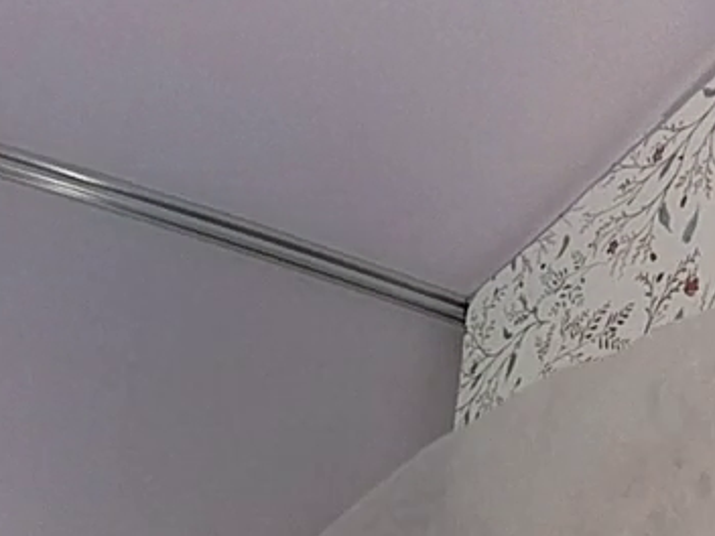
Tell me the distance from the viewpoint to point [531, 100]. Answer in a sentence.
Point [531, 100] lies at roughly 24.4 inches from the camera.

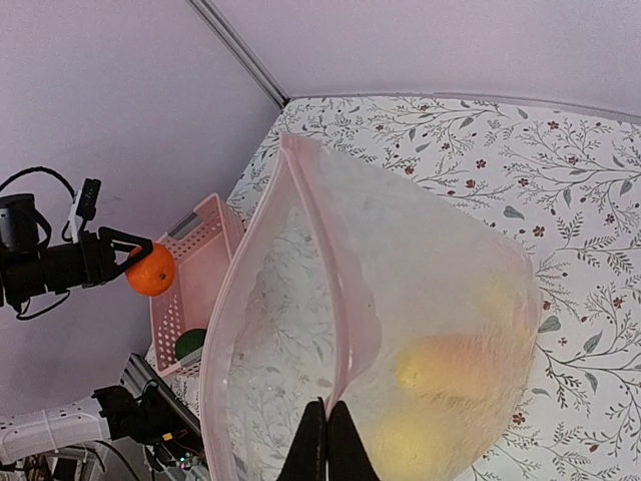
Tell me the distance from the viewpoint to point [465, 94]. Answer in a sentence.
Point [465, 94] lies at roughly 21.5 inches from the camera.

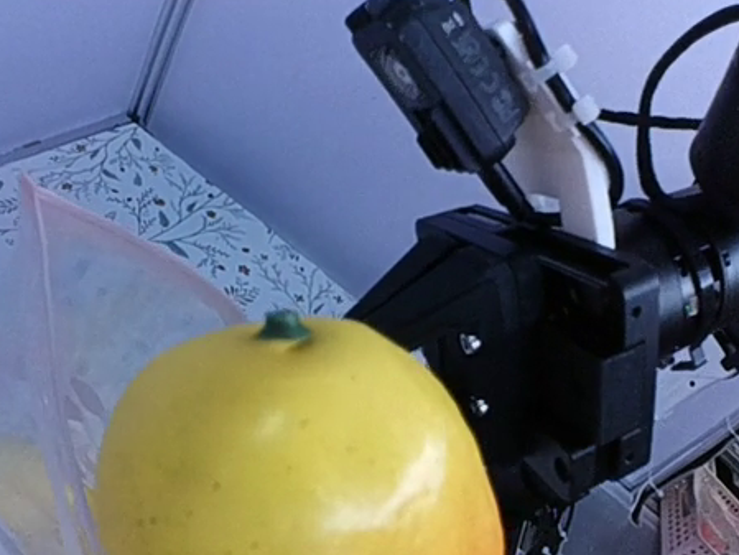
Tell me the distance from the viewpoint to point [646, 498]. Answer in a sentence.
Point [646, 498] lies at roughly 30.9 inches from the camera.

